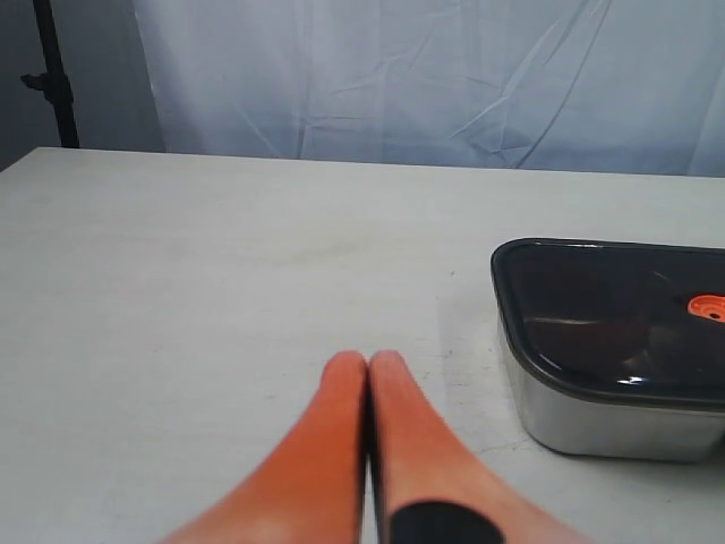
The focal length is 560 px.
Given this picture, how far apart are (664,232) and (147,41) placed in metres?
0.62

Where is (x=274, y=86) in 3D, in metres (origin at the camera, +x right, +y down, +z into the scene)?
(-0.108, -0.199, 0.696)

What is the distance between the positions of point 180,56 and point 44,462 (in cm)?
51.7

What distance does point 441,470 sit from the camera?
73mm

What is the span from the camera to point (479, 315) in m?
0.43

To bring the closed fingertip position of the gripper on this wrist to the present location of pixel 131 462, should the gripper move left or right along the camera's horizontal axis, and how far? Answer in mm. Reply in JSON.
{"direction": "left", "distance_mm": 130}

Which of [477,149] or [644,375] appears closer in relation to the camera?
[644,375]

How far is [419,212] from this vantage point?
22.65 inches

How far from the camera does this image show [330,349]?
394 mm

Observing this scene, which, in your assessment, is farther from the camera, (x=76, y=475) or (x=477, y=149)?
(x=477, y=149)

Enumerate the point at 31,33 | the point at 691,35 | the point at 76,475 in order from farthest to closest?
the point at 31,33
the point at 691,35
the point at 76,475

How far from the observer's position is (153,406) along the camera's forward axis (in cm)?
34.9

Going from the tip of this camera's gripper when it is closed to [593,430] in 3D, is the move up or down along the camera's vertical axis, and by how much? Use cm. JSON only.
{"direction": "down", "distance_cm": 6.3}

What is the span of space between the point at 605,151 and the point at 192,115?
0.53 meters

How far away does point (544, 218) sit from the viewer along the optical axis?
1.874 feet

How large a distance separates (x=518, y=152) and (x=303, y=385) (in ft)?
1.54

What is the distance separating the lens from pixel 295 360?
1.261ft

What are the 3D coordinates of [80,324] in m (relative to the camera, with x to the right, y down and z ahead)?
(-0.205, 0.057, 0.413)

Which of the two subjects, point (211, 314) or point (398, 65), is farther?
point (398, 65)

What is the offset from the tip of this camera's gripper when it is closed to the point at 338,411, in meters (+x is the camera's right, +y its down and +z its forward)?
(-0.005, -0.005, -0.030)

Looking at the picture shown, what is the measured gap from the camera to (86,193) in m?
0.60

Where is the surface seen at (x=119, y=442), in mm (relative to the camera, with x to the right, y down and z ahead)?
(-140, 113, 326)

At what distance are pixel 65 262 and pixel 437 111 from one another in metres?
0.44

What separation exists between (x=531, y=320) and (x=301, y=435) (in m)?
0.25

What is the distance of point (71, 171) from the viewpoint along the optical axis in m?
0.64

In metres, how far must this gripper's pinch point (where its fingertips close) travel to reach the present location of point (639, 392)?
0.20

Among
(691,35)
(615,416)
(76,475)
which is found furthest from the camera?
(691,35)
